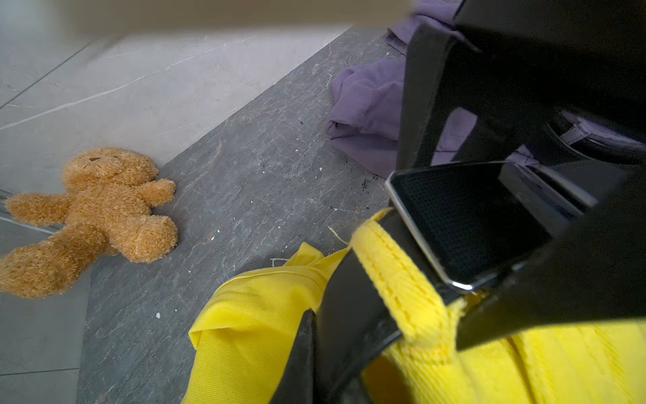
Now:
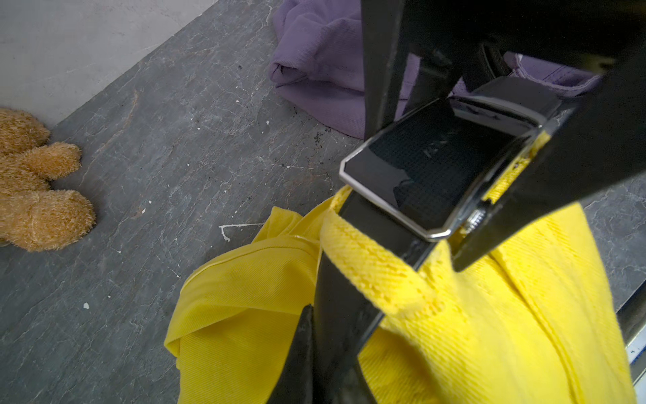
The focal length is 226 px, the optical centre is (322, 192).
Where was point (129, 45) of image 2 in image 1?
[221, 108]
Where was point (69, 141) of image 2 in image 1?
[169, 178]
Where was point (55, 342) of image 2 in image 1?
[131, 343]
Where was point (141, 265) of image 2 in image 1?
[204, 285]
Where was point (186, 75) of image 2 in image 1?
[259, 129]
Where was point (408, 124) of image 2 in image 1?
moved
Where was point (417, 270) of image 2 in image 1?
moved
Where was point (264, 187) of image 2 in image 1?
[313, 226]
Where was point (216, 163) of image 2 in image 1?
[274, 202]
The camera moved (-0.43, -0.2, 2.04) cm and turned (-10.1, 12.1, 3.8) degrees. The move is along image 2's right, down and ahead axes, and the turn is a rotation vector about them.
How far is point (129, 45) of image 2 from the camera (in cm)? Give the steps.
Same point in image 1: (221, 108)
Lens distortion: small, but non-square pixels can throw off triangulation
Depth ≈ 41.4 cm
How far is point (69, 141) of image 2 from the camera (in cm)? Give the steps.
Same point in image 1: (169, 178)
Lens distortion: small
Corrected for the turn = (169, 178) rotated by (10.1, -12.1, -3.8) degrees = (78, 145)
Shift in x = 78 - 69 = 9 px, too small to triangulate
Depth ≈ 39.3 cm
